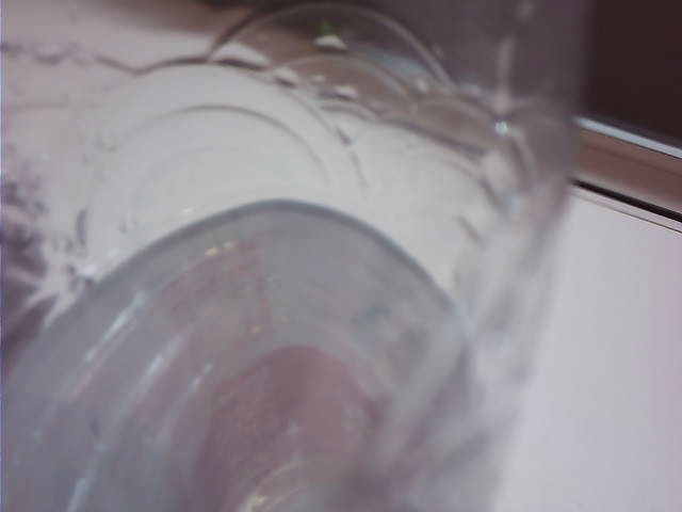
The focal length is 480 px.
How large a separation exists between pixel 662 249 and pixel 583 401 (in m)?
0.18

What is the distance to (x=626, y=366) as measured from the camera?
0.27m

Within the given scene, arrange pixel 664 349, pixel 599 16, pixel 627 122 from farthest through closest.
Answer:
pixel 627 122
pixel 599 16
pixel 664 349

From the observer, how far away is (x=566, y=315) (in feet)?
0.95

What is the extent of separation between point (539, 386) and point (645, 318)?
4.13 inches

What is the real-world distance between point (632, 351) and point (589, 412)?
0.198 feet

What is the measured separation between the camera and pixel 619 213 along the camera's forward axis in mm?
391

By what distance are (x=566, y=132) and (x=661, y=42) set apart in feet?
0.35

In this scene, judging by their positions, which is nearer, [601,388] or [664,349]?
[601,388]

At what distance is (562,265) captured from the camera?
1.073ft

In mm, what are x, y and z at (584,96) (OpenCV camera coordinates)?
(243, -162, 500)

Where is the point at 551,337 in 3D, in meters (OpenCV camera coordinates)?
(0.115, 0.047, 0.274)

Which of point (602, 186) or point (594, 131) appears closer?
point (602, 186)

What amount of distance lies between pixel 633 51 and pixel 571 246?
0.784 ft

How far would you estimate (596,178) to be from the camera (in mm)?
432

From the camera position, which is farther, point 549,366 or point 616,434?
point 549,366

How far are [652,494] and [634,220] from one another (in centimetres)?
24.1

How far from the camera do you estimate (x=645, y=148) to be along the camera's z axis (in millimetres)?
504

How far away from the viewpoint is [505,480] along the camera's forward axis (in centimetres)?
20.5

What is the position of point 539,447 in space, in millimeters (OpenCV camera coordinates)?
(87, 87, 220)

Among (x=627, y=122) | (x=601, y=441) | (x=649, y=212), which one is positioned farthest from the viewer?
(x=627, y=122)

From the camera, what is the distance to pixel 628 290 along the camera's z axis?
0.32 m

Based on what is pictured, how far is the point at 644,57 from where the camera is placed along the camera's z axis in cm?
45.3
